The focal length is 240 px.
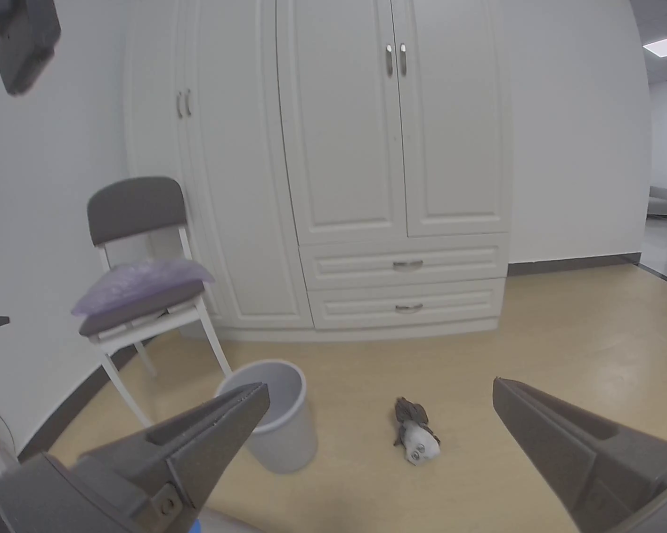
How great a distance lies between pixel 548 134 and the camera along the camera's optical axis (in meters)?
0.99

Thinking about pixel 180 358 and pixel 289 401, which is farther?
pixel 180 358

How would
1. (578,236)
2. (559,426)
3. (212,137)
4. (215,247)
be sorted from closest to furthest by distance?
(559,426) → (212,137) → (215,247) → (578,236)

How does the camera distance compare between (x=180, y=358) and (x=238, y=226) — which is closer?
(x=238, y=226)

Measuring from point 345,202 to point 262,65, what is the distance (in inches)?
22.75

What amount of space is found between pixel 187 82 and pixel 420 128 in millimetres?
904

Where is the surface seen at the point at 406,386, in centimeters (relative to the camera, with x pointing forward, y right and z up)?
(75.3, 23.6, -41.1)

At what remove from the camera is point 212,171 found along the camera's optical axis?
0.86 m

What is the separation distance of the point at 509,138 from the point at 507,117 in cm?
7.3

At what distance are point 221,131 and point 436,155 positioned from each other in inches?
30.42

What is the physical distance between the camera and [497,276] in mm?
816

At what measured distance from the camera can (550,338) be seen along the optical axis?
0.76 m

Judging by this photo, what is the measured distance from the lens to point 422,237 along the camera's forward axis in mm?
820

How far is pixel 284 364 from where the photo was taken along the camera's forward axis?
24.56 inches

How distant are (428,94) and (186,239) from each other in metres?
1.04

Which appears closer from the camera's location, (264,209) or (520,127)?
(264,209)

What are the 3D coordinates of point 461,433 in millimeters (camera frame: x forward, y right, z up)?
(540, 339, -472)

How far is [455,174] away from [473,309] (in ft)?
1.78

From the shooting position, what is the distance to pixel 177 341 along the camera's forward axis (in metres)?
1.21

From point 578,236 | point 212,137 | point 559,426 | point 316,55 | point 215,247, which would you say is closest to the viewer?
point 559,426

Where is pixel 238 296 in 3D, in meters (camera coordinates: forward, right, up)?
(1.049, -0.415, -0.127)

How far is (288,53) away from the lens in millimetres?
669

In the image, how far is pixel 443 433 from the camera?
0.56 metres
